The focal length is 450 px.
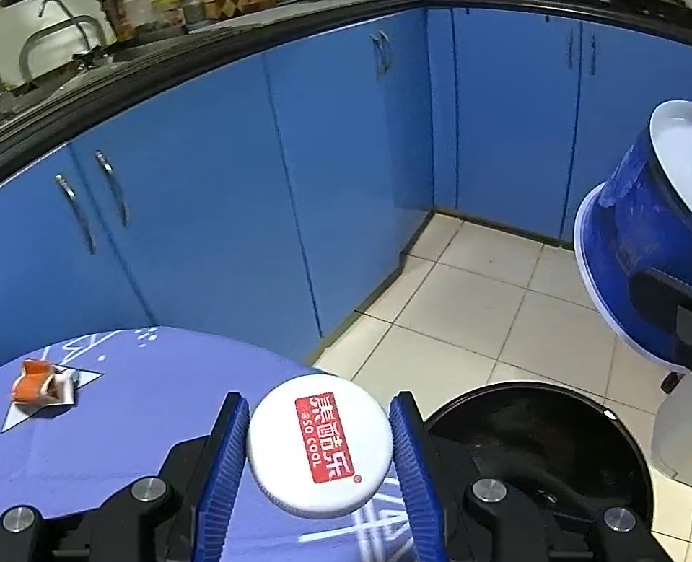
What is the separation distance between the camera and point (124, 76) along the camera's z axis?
0.485m

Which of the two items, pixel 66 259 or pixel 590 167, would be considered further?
pixel 590 167

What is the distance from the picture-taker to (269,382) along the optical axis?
1.048 feet

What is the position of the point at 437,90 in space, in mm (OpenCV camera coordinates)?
(287, -588, 1269)

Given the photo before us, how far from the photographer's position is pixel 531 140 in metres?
1.200

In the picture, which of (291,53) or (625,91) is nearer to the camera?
(291,53)

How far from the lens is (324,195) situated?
3.058 feet

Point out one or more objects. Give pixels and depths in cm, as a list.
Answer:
- tiled floor (501, 301): 121.2 cm
- white round lid (319, 457): 10.6 cm
- orange wrapper (41, 387): 29.1 cm
- bin (537, 459): 41.7 cm
- tub (689, 232): 9.0 cm

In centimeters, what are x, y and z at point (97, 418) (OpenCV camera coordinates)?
(-19.5, 10.7, 30.1)

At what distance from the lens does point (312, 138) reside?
84.3 centimetres

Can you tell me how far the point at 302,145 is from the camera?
2.713 feet

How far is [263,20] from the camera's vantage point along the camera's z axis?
0.753m

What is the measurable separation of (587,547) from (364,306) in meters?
1.185

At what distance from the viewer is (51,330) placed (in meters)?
0.470

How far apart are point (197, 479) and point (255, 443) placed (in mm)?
31

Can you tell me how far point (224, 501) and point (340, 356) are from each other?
104.1 cm

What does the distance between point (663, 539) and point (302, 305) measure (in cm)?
95.5

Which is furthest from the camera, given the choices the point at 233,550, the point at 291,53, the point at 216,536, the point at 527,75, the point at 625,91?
the point at 527,75
